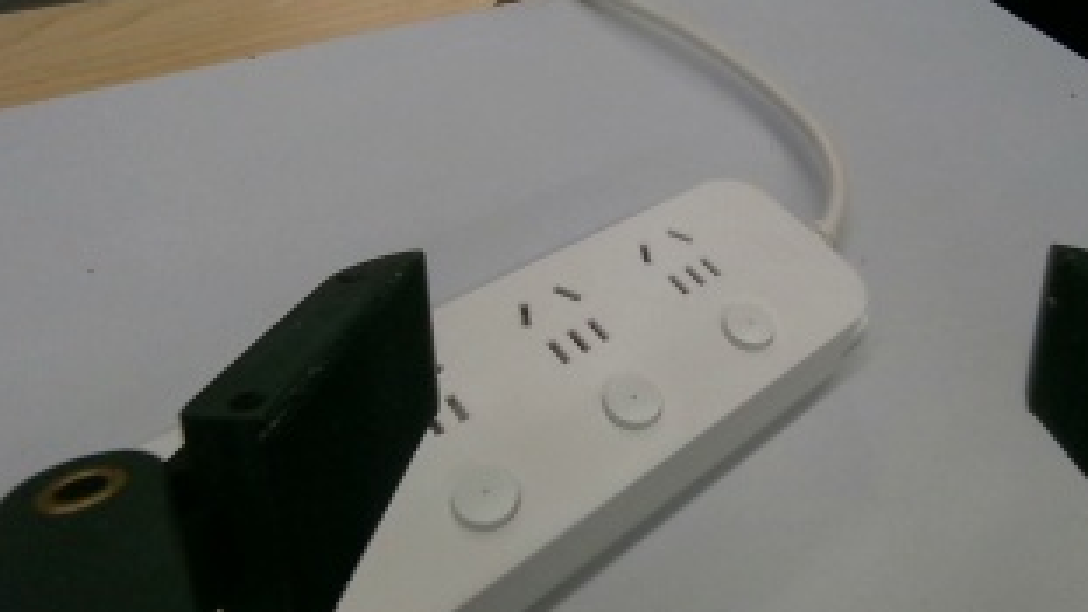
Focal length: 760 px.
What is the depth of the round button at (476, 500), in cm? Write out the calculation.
Actual size ~ 1.4 cm
Endpoints: (453, 500), (519, 500)
Size in the image = 519 - 453 = 66 px
Depth = focal length * actual size / size in the image = 760 * 1.4 / 66 = 16.1 cm
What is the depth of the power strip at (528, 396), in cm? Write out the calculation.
Actual size ~ 7.2 cm
Endpoints: (457, 303), (631, 531)
Size in the image = sqrt((631 - 457)**2 + (531 - 303)**2) = 287 px
Depth = focal length * actual size / size in the image = 760 * 7.2 / 287 = 19.1 cm
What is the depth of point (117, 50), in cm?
31.2
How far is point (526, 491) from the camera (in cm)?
16.6
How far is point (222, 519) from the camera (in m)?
0.065
